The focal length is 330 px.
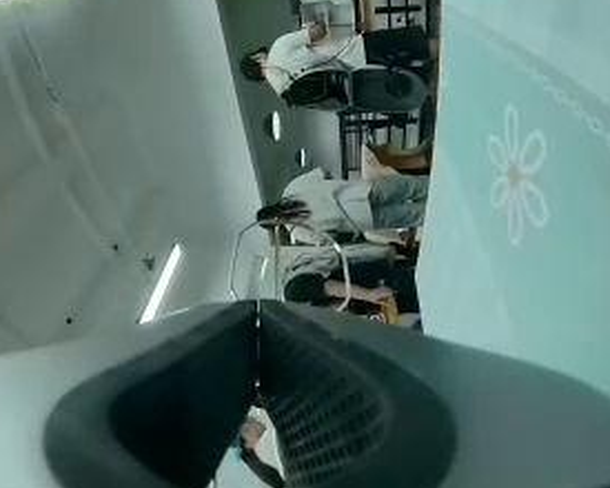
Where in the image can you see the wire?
[262, 242]

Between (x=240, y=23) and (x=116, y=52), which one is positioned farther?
(x=240, y=23)

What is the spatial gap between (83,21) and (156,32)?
0.834 m

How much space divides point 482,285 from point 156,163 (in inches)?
177.81

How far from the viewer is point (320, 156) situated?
618.3 centimetres

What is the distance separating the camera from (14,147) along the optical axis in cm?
222.7

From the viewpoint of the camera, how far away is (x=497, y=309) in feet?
1.477

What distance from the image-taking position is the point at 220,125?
374.2cm

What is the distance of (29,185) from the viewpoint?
247.0cm

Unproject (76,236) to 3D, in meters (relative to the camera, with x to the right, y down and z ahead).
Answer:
(-2.399, 0.038, 3.131)

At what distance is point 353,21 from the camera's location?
2.081 meters

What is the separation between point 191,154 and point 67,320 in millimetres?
2472

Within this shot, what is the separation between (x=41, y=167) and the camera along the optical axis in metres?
2.564

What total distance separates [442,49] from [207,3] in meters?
3.139

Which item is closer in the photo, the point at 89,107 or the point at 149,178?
the point at 89,107

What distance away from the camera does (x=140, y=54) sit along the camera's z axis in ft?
9.965

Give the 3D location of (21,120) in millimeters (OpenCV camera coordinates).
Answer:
(-2540, -950, 2216)

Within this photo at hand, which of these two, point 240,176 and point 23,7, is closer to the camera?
point 23,7
